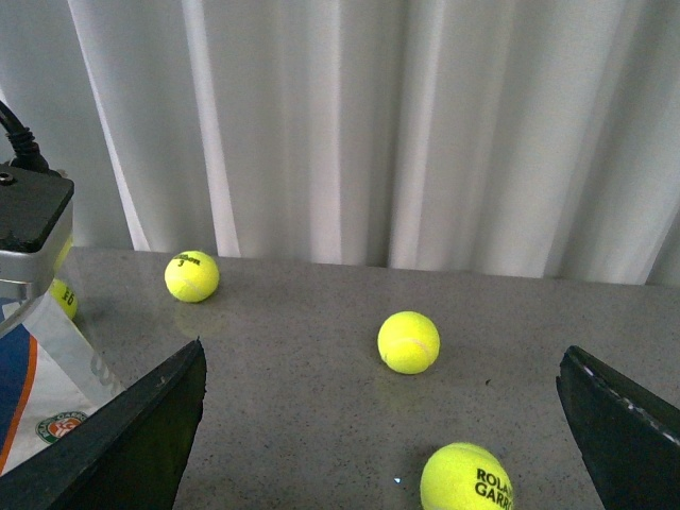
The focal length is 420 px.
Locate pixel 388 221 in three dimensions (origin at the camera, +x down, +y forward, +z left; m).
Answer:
(-0.060, 0.662, -0.074)

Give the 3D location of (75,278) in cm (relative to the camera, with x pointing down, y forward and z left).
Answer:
(2.8, 62.6, 39.5)

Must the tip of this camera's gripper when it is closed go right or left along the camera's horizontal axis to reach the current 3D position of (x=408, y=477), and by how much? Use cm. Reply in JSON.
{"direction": "right", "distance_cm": 5.1}

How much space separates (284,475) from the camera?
365 millimetres

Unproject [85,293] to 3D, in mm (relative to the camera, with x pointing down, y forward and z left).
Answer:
(48, 595, 361)

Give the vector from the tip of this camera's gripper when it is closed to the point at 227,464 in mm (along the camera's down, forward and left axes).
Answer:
(159, 272, 108)

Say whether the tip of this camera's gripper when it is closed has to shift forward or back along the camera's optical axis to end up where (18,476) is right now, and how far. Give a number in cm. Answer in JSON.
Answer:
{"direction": "back", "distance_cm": 3.9}

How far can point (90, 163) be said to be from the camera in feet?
2.134

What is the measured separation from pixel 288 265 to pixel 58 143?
383mm

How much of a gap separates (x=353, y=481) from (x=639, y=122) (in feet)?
1.867

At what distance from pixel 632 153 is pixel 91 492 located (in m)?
0.697

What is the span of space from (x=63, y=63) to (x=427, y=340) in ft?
1.942

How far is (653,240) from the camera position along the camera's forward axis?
0.612 metres

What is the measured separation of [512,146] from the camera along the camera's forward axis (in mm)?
577

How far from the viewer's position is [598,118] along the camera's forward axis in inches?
21.80

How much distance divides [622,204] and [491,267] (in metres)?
0.202

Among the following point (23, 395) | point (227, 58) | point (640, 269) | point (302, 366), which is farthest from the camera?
point (640, 269)

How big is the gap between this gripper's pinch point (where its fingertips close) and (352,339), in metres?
0.427

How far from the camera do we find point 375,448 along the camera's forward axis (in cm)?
38.9

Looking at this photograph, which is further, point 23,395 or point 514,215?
point 514,215

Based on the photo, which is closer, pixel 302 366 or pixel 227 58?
pixel 302 366

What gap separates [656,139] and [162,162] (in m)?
0.685

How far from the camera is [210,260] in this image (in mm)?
581

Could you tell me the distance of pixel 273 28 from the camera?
529mm

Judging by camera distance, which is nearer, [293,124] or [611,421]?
[611,421]

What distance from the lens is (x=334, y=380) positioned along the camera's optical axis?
46.1 cm

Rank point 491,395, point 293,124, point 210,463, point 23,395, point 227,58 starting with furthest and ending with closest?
point 293,124
point 227,58
point 491,395
point 210,463
point 23,395
